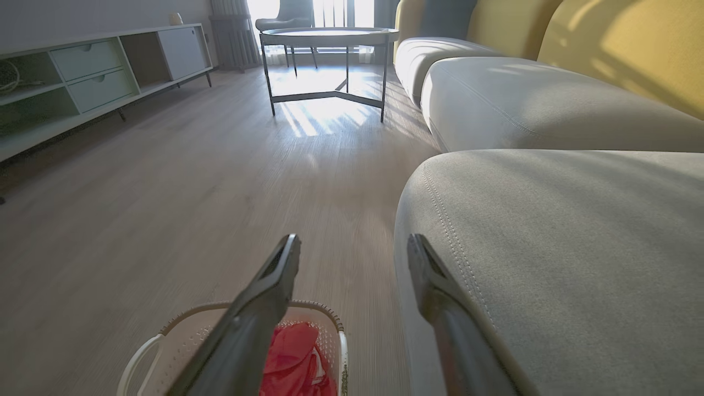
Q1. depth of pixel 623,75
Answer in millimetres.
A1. 906 millimetres

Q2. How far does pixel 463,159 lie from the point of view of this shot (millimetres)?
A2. 433 millimetres

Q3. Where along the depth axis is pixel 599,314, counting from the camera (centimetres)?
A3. 19.4 centimetres

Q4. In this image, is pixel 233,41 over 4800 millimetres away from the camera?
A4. no

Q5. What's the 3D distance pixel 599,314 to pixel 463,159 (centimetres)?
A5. 28.1 centimetres

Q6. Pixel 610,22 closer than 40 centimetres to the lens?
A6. no

